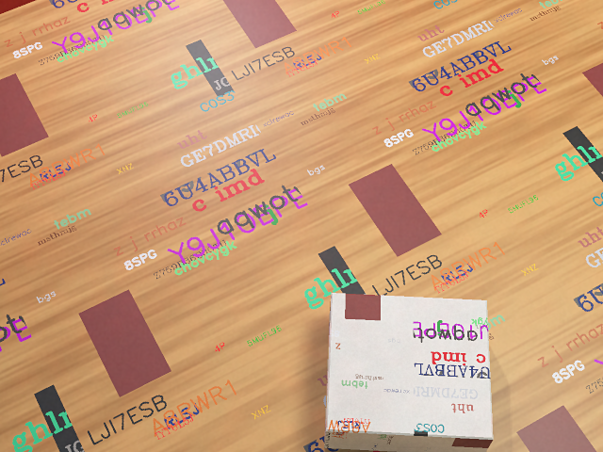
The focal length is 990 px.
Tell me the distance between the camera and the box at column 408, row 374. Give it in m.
Roughly 0.490 m from the viewpoint.

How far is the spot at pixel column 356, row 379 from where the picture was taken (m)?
Roughly 0.489 m.

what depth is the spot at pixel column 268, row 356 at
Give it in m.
The depth is 0.525 m.

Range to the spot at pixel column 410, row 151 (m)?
I'd estimate 0.589 m.

